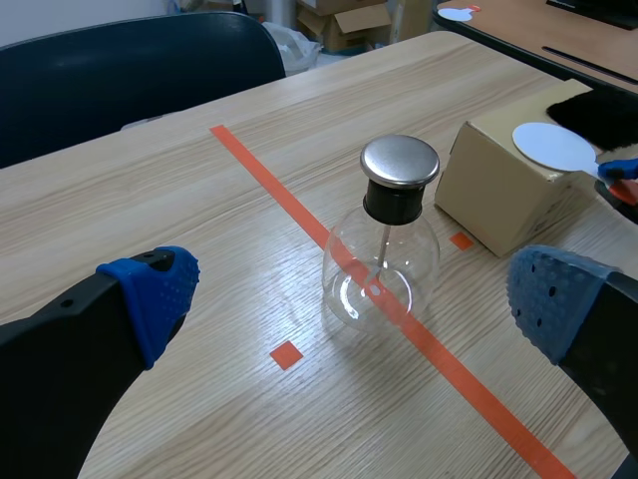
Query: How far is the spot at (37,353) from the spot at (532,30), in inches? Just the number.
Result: 36.8
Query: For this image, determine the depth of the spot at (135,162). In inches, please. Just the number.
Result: 18.1
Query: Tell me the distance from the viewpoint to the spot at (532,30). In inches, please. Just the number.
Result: 29.6
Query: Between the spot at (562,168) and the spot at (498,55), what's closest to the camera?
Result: spot at (562,168)
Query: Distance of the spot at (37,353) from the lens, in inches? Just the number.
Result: 2.5
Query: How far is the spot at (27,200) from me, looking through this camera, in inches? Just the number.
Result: 16.4
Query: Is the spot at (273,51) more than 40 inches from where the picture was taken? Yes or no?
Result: No
